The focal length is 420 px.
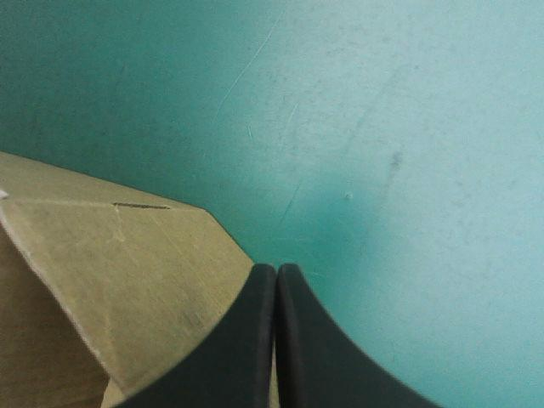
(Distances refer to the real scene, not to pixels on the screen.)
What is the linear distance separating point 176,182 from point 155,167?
18 mm

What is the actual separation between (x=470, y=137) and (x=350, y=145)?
7.1 cm

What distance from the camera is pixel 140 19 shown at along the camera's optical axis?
0.289m

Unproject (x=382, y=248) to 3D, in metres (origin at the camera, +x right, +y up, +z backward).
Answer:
(0.070, -0.040, -0.264)

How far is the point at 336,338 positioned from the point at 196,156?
21.8 centimetres

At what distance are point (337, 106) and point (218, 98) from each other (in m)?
0.079

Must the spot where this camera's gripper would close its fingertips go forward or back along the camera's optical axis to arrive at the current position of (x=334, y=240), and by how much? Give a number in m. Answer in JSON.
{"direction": "forward", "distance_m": 0.147}

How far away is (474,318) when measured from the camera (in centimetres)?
25.6

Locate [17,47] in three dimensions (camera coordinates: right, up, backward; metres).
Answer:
(-0.181, 0.098, -0.302)

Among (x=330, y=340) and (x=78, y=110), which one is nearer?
(x=330, y=340)

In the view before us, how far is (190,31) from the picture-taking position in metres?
0.284

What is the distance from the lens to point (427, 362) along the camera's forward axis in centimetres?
26.0

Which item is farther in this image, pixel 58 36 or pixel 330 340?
pixel 58 36

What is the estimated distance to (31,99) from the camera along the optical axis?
30.1 cm

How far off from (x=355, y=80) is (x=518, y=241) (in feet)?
0.452

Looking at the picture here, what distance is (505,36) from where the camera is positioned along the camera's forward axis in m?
0.253

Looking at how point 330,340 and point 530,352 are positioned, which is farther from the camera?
point 530,352

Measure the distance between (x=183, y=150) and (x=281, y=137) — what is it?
68mm

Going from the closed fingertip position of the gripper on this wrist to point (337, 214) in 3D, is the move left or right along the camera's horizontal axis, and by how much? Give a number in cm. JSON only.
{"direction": "right", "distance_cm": 4.1}

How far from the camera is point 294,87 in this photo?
273 mm

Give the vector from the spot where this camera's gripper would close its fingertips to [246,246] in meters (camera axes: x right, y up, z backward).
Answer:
(-0.018, -0.010, -0.156)

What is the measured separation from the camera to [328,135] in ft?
0.885

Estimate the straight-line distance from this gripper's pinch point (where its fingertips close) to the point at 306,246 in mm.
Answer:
151

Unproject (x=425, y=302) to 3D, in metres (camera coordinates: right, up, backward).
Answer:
(0.095, -0.073, -0.260)

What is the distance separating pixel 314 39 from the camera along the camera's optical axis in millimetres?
271
